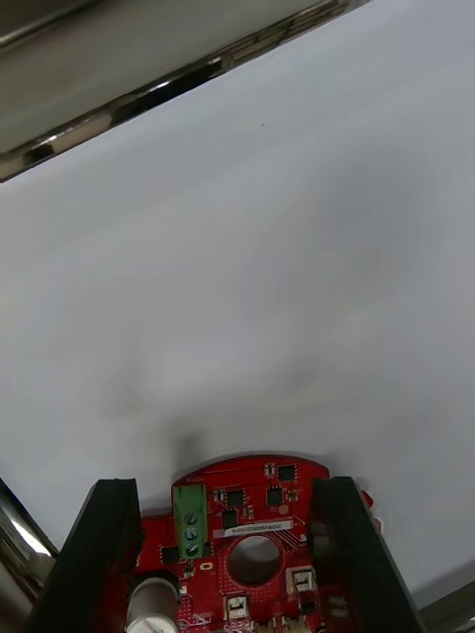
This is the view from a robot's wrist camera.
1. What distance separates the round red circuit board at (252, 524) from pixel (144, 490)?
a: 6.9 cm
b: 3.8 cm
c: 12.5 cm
b: 3.8 cm
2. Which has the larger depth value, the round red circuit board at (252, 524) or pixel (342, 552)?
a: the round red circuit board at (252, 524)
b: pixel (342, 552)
a: the round red circuit board at (252, 524)
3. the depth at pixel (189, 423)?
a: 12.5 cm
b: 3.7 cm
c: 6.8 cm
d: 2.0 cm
a: 12.5 cm
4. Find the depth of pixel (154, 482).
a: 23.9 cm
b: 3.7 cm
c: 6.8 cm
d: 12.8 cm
d: 12.8 cm
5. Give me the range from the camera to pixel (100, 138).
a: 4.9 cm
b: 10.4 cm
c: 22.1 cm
b: 10.4 cm
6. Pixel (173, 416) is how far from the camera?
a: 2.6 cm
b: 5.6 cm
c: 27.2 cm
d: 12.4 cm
d: 12.4 cm
